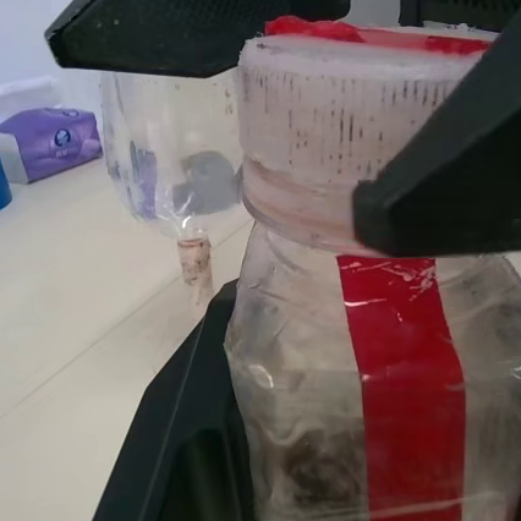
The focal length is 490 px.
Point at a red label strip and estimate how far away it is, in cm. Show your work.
Position in the image: (402, 343)
Endpoints: (363, 398), (462, 386)
Span in the image = √((462 - 363)² + (398 - 386)²) = 100 px
True span ≈ 1.2 cm
Depth = focal length · true span / span in the image = 490 · 1.2 / 100 = 5.9 cm
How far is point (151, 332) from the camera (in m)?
0.310
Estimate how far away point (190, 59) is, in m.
0.090
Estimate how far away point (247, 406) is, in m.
0.060
